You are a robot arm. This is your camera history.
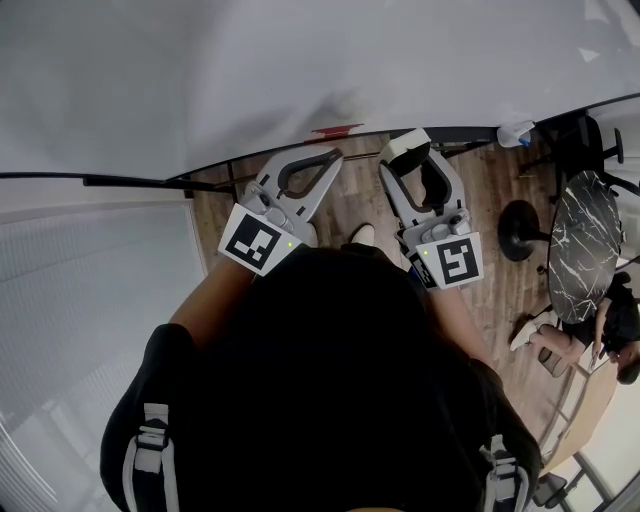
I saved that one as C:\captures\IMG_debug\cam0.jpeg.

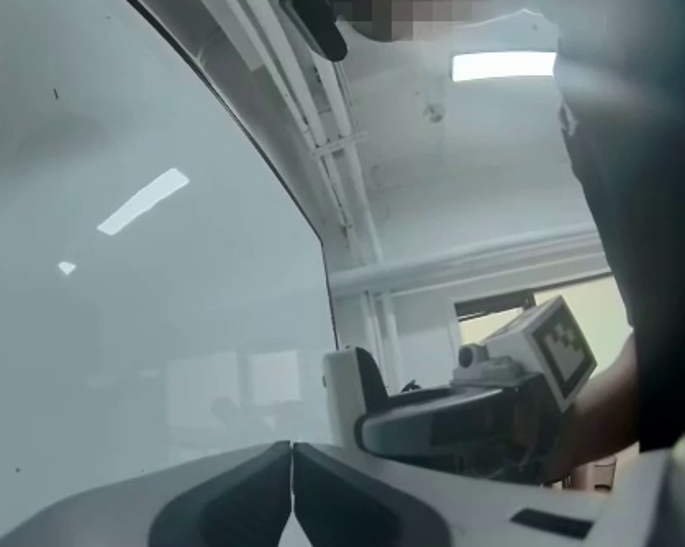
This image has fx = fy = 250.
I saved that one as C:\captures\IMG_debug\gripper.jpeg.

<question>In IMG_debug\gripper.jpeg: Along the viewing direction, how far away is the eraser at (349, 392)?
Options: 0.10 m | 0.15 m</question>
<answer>0.15 m</answer>
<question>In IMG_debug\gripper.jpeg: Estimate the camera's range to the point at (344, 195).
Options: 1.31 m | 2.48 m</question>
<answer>2.48 m</answer>
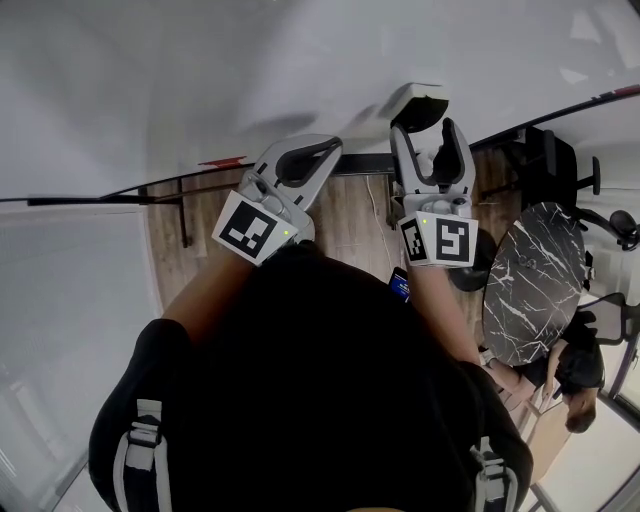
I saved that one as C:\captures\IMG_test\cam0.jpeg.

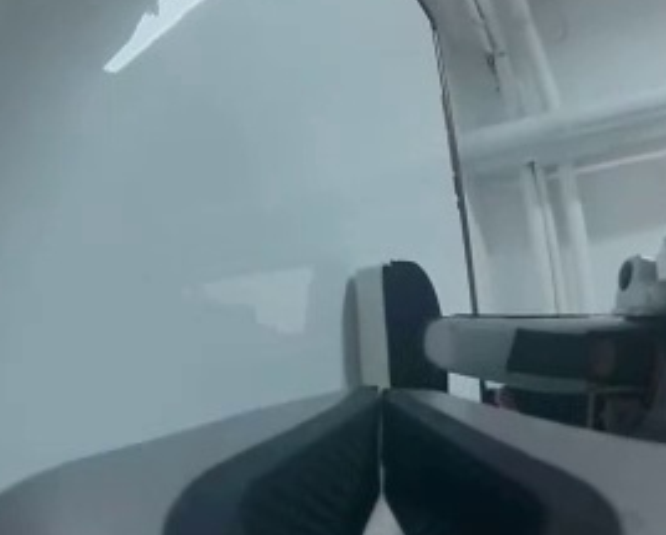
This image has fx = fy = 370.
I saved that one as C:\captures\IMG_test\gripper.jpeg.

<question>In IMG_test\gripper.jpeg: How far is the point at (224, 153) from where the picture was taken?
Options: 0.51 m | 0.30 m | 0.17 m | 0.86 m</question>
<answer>0.17 m</answer>
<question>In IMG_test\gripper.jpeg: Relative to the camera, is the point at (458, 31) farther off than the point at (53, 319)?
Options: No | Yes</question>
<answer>Yes</answer>
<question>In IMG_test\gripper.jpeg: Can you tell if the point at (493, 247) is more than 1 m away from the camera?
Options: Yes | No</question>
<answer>Yes</answer>
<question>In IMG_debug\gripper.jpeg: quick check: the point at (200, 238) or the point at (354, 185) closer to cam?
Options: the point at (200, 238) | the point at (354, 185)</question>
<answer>the point at (200, 238)</answer>
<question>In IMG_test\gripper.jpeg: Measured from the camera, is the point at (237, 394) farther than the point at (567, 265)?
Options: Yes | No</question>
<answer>No</answer>
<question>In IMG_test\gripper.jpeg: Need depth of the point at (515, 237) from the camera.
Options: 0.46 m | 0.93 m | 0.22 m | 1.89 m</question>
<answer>1.89 m</answer>
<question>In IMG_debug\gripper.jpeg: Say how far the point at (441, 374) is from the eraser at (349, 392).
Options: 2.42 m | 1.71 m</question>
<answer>2.42 m</answer>
